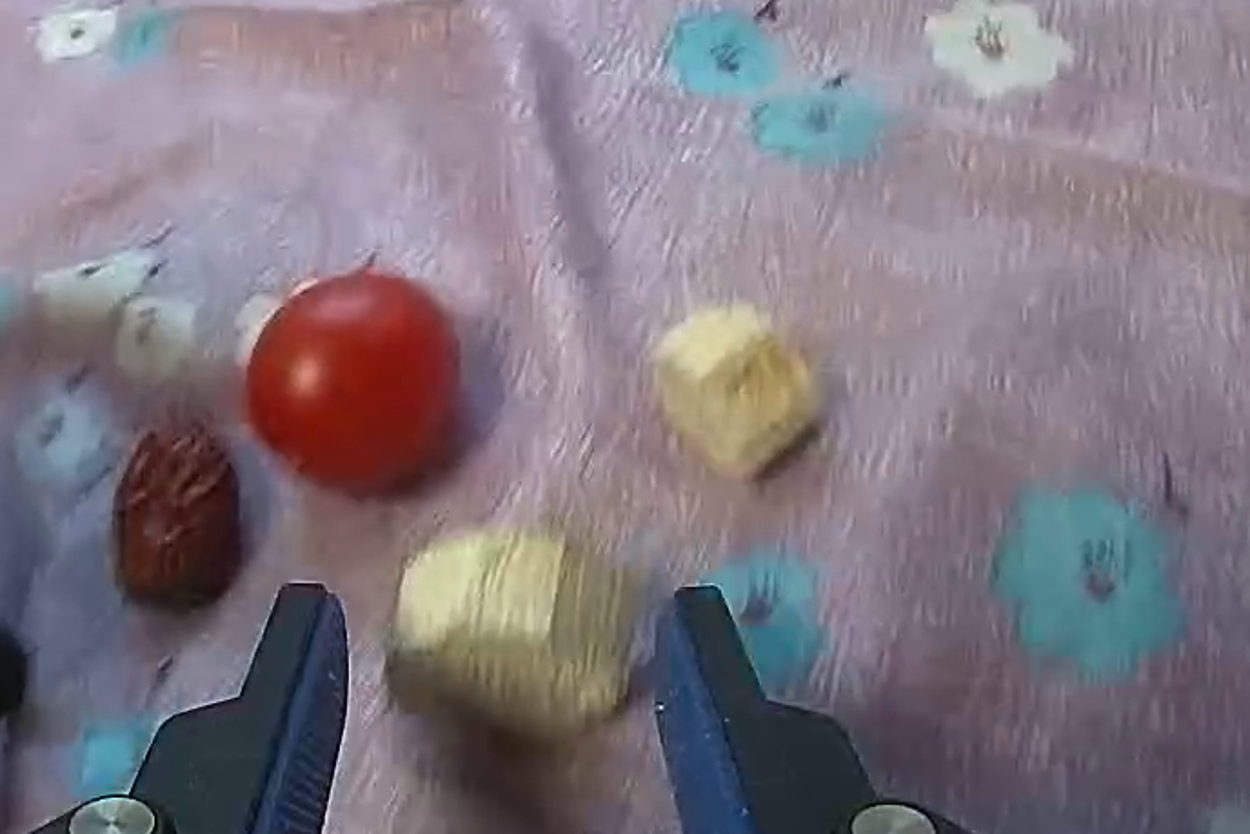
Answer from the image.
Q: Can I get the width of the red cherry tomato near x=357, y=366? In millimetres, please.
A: 29
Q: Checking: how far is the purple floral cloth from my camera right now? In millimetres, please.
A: 161
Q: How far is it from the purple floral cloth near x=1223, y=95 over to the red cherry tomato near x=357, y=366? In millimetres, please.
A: 154
